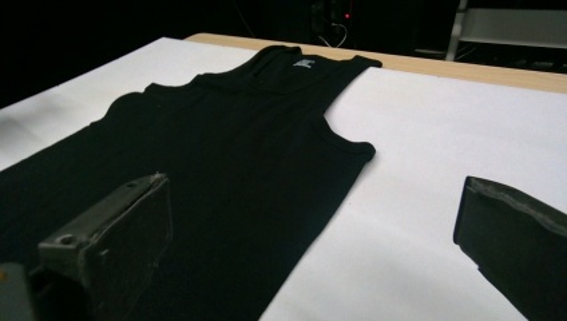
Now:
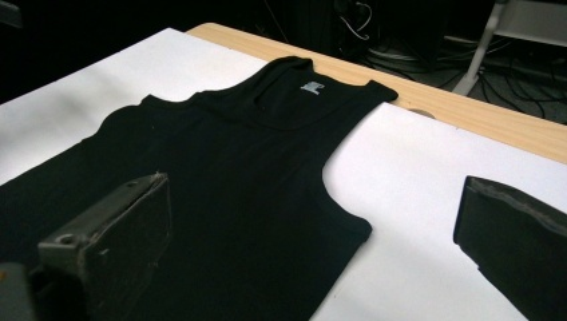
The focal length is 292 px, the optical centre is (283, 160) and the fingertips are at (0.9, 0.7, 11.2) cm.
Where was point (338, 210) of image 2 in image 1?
[342, 141]
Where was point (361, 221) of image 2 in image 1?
[365, 144]
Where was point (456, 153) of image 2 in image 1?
[440, 92]
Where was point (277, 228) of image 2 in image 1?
[288, 160]
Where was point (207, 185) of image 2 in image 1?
[217, 139]
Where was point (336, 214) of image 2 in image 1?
[341, 144]
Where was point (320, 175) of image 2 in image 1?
[322, 119]
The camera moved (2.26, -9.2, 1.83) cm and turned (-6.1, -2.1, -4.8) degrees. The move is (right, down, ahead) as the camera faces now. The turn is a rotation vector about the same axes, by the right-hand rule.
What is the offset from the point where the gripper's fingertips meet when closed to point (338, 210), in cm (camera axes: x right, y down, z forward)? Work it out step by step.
In image 1: (342, 141)
Lens distortion: small
Without the rotation = (342, 141) rotated by (6.1, 2.1, 4.8) degrees = (357, 115)
Parallax in y = 115 - 210 = -95 px
Pixels from centre = 115 - 160 = -45 px
Depth = (focal length * move down - pixels from centre * move ahead) / parallax = (292 * (-9.2) - (-45) * 1.83) / (-95) = (-2686.4 - (-82.35)) / (-95) = -2604.05 / (-95) = 27.4 cm
Right of the camera = (x - centre x) * depth / focal length = (338 - 283) * 27.4 / 292 = 5.2 cm
Down from the camera = (y - centre y) * depth / focal length = (210 - 160) * 27.4 / 292 = 4.7 cm
Offset = (right, down, depth) - fingertips = (5.2, 4.7, 27.4) - (0.9, 0.7, 11.2) = (4.3, 4.0, 16.2) cm
Would closing now pinch that exact spot? no
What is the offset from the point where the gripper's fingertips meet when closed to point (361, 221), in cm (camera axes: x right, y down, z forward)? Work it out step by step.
In image 1: (365, 144)
Lens distortion: small
Without the rotation = (365, 144) rotated by (6.1, 2.1, 4.8) degrees = (380, 120)
Parallax in y = 120 - 221 = -101 px
Pixels from centre = 120 - 160 = -40 px
Depth = (focal length * move down - pixels from centre * move ahead) / parallax = (292 * (-9.2) - (-40) * 1.83) / (-101) = (-2686.4 - (-73.2)) / (-101) = -2613.2 / (-101) = 25.9 cm
Right of the camera = (x - centre x) * depth / focal length = (361 - 283) * 25.9 / 292 = 6.9 cm
Down from the camera = (y - centre y) * depth / focal length = (221 - 160) * 25.9 / 292 = 5.4 cm
Offset = (right, down, depth) - fingertips = (6.9, 5.4, 25.9) - (0.9, 0.7, 11.2) = (6.0, 4.7, 14.7) cm
Would closing now pinch that exact spot? no
